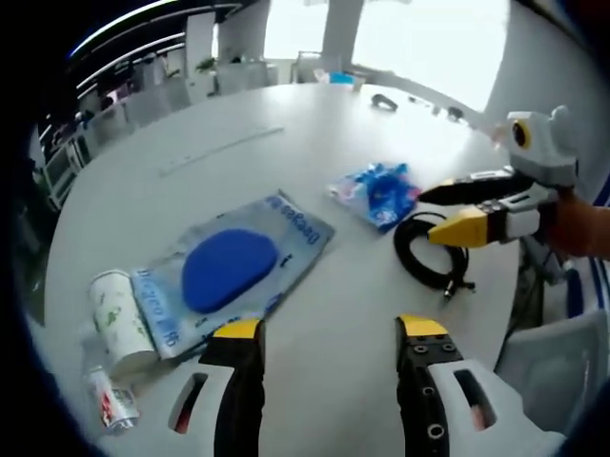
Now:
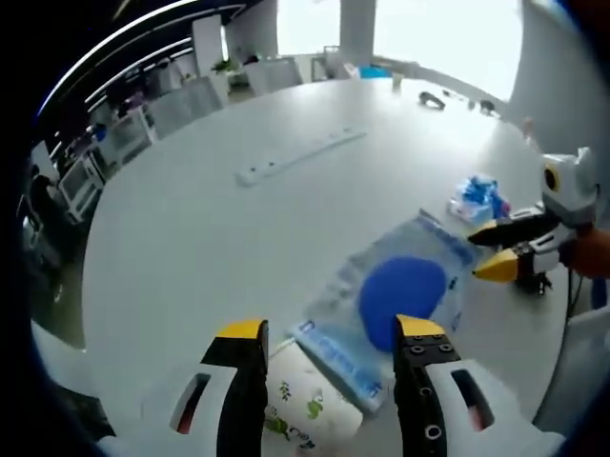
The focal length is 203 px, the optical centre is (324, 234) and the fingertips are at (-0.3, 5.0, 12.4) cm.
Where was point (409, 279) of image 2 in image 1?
[234, 250]
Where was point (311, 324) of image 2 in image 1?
[147, 272]
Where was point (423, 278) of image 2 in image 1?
[251, 252]
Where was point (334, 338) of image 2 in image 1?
[158, 287]
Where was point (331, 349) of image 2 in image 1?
[150, 293]
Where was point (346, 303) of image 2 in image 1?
[176, 263]
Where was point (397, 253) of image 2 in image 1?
[235, 227]
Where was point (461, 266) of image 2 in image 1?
[305, 244]
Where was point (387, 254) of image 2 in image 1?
[224, 227]
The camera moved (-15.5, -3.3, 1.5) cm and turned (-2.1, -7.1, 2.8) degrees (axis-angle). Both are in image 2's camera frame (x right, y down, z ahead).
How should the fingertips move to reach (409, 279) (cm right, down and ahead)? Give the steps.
Match in image 1: (234, 250)
Lens distortion: too large to triangulate
Depth ≈ 19.1 cm
Right of the camera ≈ 8.7 cm
Down from the camera ≈ 4.6 cm
From the fingertips = (right, down, depth) − fingertips = (8.7, 4.6, 19.1) − (-0.3, 5.0, 12.4) = (9.0, -0.4, 6.7) cm
Between the fingers? no
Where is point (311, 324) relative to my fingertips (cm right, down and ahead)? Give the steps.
Match in image 1: (147, 272)
Lens distortion: too large to triangulate
Depth ≈ 16.0 cm
Right of the camera ≈ -1.1 cm
Down from the camera ≈ 7.6 cm
From the fingertips = (right, down, depth) − fingertips = (-1.1, 7.6, 16.0) − (-0.3, 5.0, 12.4) = (-0.8, 2.6, 3.6) cm
Between the fingers? no
